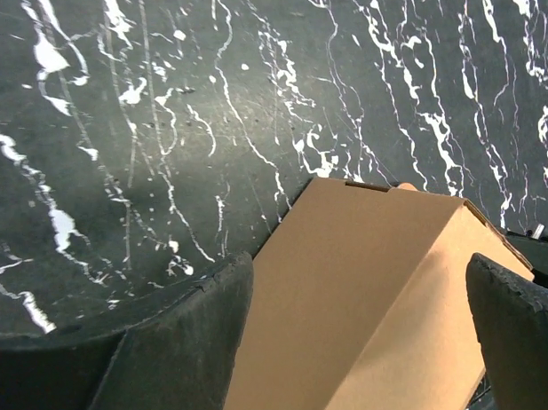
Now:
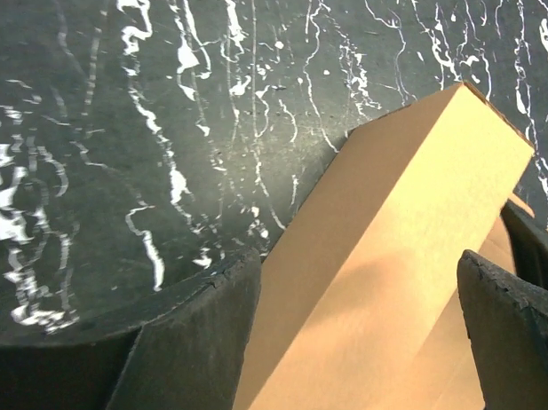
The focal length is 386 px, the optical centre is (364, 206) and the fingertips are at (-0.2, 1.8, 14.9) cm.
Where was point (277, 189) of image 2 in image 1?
[198, 215]
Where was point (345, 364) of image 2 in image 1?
out of view
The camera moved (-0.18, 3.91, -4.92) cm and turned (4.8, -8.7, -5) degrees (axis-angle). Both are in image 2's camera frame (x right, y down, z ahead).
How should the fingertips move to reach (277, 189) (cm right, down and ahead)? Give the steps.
Same point in image 1: (198, 215)
Lens distortion: small
Without the rotation = (198, 215) rotated by (-4.8, 8.7, 5) degrees = (262, 235)
Parallax in y = 235 − 189 = 46 px
Pixels from centre = 235 − 206 = 29 px
Depth = (focal length × move down − pixels from centre × move ahead) ÷ parallax = (386 × 3.91 − 29 × (-4.92)) ÷ 46 = (1509.26 − (-142.68)) ÷ 46 = 1651.94 ÷ 46 = 35.9 cm
Right of the camera = (x − centre x) × depth ÷ focal length = (277 − 364) × 35.9 ÷ 386 = -8.1 cm
Down from the camera = (y − centre y) × depth ÷ focal length = (189 − 206) × 35.9 ÷ 386 = -1.6 cm
From the fingertips = (right, down, depth) − fingertips = (-8.1, -1.6, 35.9) − (-0.2, 1.8, 14.9) = (-7.9, -3.4, 21.0) cm
Is that point where the fingertips would close? no
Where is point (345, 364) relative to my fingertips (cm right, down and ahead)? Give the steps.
Same point in image 1: out of view, so can't triangulate
Depth by eye ≈ 18.7 cm
Right of the camera = (x − centre x) × depth ÷ focal length = (345 − 364) × 18.7 ÷ 386 = -0.9 cm
Down from the camera = (y − centre y) × depth ÷ focal length = (364 − 206) × 18.7 ÷ 386 = 7.7 cm
From the fingertips = (right, down, depth) − fingertips = (-0.9, 7.7, 18.7) − (-0.2, 1.8, 14.9) = (-0.7, 5.9, 3.8) cm
Is that point where the fingertips would close? no
